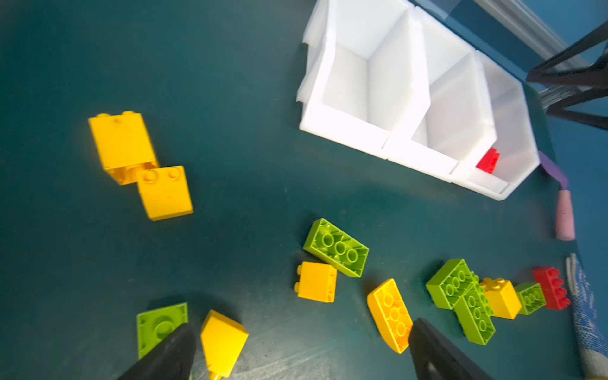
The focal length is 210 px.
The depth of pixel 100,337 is 152 mm.
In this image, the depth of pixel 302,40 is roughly 289 mm.
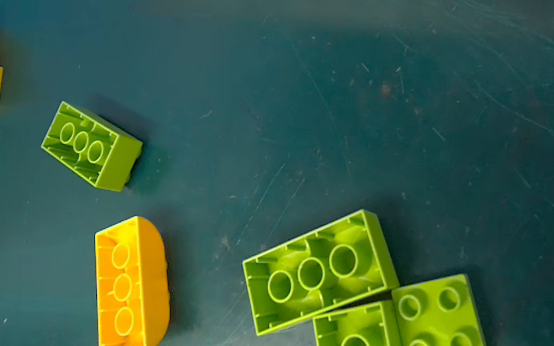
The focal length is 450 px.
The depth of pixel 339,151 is 227 mm.
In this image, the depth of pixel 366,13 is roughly 232 mm.
